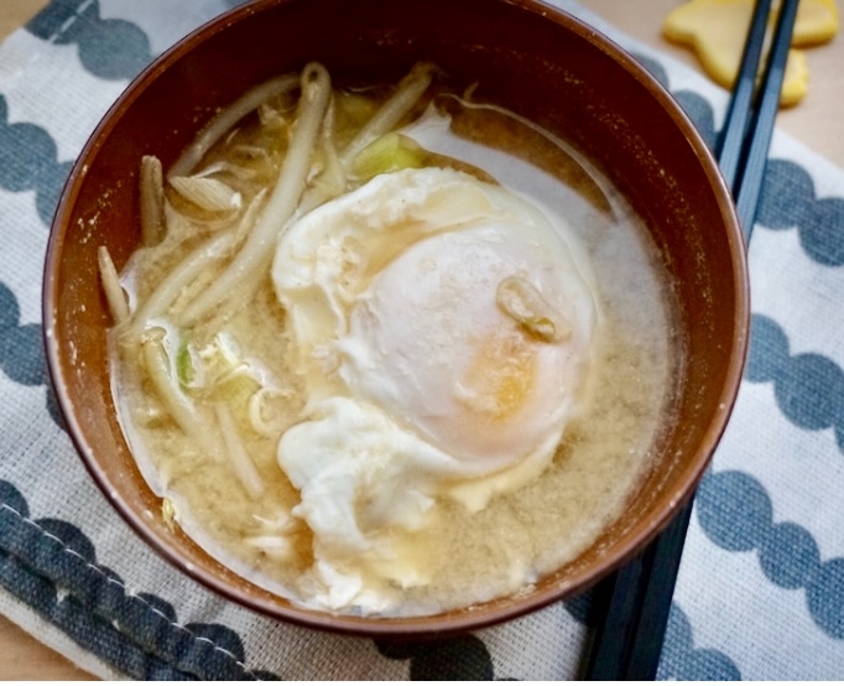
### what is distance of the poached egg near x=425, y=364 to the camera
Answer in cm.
around 26.4 cm

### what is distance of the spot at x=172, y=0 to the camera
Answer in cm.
around 30.7 cm

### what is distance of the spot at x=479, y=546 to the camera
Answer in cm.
around 26.3 cm

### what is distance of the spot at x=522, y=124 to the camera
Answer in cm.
around 29.1 cm

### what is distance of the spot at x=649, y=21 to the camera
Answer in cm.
around 31.3 cm

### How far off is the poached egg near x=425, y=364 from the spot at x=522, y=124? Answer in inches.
around 2.2 in

